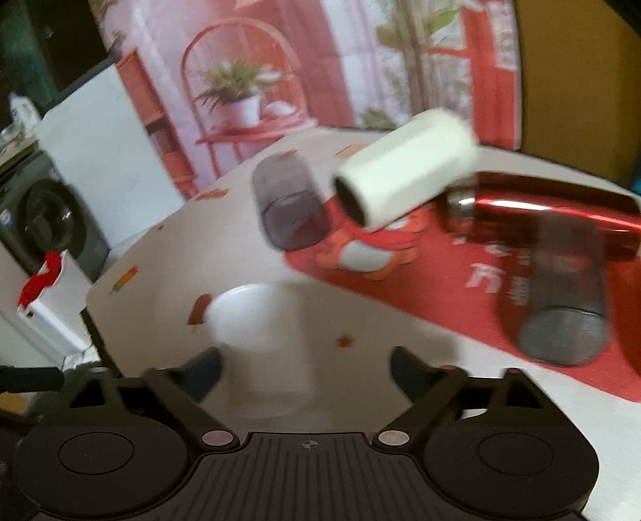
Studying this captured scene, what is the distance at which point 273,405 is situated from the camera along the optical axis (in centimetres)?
19.1

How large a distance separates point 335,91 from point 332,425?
0.704 meters

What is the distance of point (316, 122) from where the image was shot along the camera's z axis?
706mm

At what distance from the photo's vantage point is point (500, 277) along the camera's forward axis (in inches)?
8.19

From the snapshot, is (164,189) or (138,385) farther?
(164,189)

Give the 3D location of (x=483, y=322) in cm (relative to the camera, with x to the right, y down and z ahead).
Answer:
(12.8, 3.1, 18.8)

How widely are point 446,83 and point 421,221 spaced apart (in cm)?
43.4

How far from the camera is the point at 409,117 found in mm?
579

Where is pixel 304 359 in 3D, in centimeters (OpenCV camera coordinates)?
(-0.2, 5.7, 21.1)

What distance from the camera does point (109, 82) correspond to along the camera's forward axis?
1.074m

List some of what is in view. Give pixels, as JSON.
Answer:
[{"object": "small white cup", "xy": [257, 340]}]

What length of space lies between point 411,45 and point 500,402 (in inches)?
25.87

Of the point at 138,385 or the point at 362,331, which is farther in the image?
the point at 362,331

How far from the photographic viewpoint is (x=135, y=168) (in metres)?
1.446

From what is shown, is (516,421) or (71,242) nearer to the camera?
(516,421)

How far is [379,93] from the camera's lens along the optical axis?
0.567 metres

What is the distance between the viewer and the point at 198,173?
1.046 metres

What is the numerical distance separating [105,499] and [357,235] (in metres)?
0.283
